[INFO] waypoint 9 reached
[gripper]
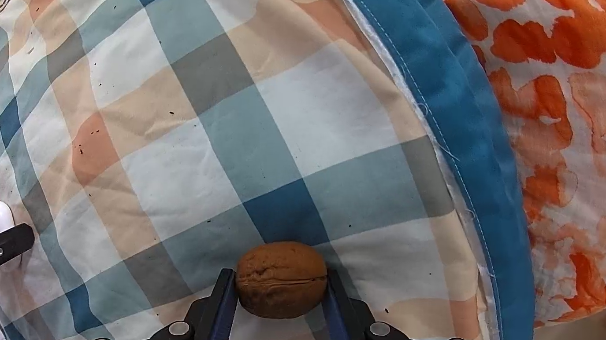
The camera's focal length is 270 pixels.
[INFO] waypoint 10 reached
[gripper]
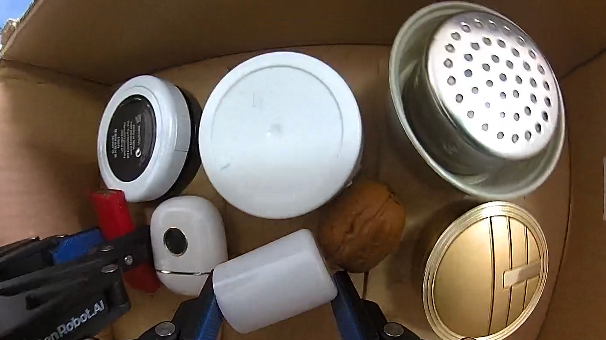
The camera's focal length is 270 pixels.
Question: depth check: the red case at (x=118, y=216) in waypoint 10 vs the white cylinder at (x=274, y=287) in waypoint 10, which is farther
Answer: The more distant is the red case.

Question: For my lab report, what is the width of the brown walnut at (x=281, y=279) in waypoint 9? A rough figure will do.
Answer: Around 37 mm across.

